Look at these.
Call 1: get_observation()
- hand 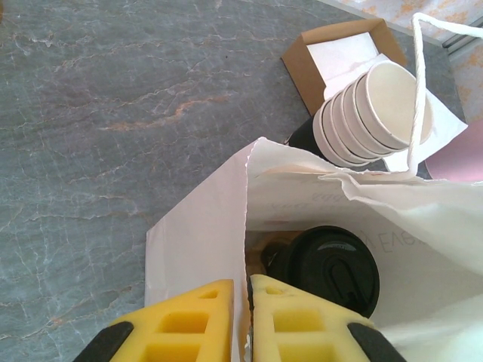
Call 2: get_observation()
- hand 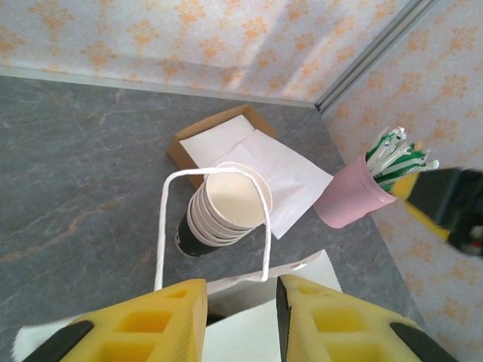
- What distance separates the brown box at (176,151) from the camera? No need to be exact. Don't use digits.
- fifty-three centimetres
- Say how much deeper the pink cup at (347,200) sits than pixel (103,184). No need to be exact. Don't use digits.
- twelve centimetres
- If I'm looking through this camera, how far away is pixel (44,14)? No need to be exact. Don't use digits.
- forty-six centimetres
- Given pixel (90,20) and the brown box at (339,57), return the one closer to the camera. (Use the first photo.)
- pixel (90,20)
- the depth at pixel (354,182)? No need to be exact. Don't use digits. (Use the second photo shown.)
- fifty-seven centimetres
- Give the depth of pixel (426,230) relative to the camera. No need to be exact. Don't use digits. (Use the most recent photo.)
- seventy centimetres
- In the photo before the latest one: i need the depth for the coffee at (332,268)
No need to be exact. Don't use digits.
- twenty-four centimetres
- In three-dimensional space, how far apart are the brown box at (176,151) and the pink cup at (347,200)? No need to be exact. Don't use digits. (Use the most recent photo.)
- thirty-five centimetres
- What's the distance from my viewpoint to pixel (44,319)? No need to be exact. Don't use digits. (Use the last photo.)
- thirty-six centimetres
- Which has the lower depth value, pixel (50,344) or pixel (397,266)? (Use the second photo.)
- pixel (50,344)
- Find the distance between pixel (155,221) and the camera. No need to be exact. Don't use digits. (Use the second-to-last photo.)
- thirty-three centimetres
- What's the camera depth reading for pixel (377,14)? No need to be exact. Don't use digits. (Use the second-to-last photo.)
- sixty-five centimetres
